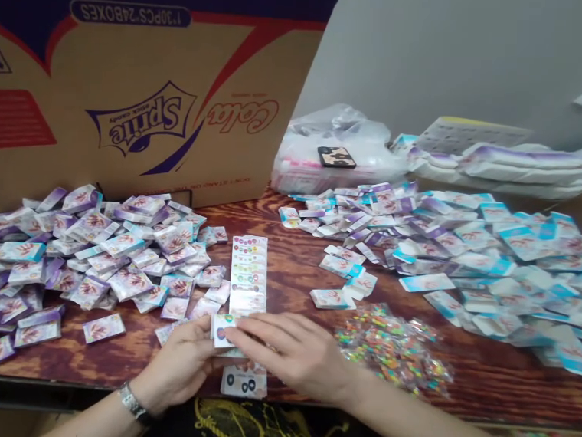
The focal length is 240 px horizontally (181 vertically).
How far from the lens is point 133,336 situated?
12.43 inches

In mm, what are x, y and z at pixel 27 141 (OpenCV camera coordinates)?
(-388, -163, 271)

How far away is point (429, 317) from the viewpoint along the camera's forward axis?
0.567m

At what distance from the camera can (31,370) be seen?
225mm

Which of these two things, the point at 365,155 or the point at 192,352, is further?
the point at 365,155

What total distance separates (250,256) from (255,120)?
36.1 cm

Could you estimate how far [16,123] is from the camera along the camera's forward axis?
0.819ft

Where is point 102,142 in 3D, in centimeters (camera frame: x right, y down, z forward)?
(-30.5, -17.3, 33.9)

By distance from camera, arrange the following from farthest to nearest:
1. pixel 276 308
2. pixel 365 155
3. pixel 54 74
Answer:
1. pixel 365 155
2. pixel 276 308
3. pixel 54 74

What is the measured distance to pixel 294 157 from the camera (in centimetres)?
70.6

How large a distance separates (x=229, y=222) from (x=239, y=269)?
0.197 m

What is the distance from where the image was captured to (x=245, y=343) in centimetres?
22.9

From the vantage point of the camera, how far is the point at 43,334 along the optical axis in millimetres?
252

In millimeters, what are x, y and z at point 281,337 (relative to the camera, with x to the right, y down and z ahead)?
(-8, 153, 233)

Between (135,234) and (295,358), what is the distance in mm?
315

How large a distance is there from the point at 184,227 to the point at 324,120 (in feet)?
2.262

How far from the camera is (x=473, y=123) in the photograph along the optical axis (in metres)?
0.783

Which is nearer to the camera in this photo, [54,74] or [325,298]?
[54,74]

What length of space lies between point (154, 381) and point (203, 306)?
20.1 cm

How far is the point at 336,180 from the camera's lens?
30.05 inches

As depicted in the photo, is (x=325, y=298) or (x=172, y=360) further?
(x=325, y=298)

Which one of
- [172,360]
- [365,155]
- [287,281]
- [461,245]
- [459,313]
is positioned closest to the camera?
[172,360]

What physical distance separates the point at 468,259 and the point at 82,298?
0.767 m
